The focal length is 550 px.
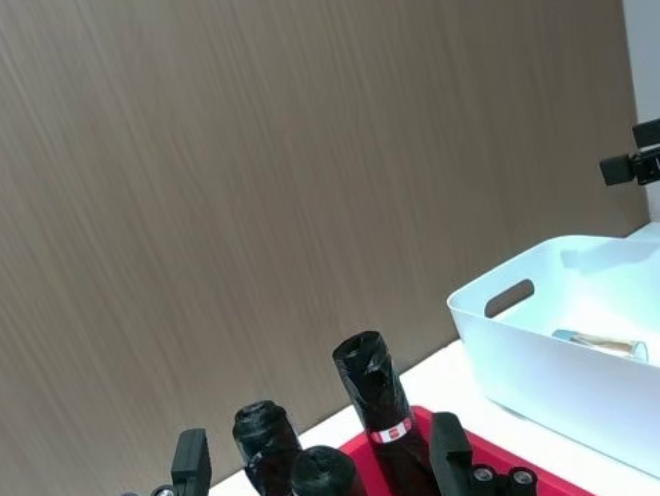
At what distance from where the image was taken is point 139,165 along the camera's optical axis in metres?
0.513

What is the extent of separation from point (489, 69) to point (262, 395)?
1.614 feet

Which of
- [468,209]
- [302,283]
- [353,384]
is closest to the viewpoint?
[353,384]

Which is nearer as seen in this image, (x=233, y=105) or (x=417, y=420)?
(x=417, y=420)

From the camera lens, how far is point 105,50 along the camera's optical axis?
48.9 cm

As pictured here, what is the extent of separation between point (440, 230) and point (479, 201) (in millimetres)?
73

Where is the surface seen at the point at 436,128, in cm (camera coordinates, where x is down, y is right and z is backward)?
(-14.7, 13.0, -68.0)

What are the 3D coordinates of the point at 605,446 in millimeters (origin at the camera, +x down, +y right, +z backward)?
(164, 227, -457)

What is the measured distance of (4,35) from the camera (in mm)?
449

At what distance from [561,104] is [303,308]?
1.548ft

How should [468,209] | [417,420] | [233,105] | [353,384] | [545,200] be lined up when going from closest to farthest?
[353,384]
[417,420]
[233,105]
[468,209]
[545,200]

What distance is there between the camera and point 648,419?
40.3 cm

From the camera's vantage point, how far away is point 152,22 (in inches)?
19.92

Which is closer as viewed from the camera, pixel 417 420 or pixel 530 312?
pixel 417 420

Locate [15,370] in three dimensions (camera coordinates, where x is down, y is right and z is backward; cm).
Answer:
(11.2, -28.6, -47.5)

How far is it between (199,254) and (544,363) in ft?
1.107

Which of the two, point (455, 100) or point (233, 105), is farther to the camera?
point (455, 100)

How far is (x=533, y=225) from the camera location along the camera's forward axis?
0.781 metres

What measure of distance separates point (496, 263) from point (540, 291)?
11.1cm

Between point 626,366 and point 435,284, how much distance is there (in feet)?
1.058

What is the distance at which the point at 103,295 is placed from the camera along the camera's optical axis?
1.665 ft

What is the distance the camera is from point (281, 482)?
0.375 meters

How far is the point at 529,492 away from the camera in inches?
6.05
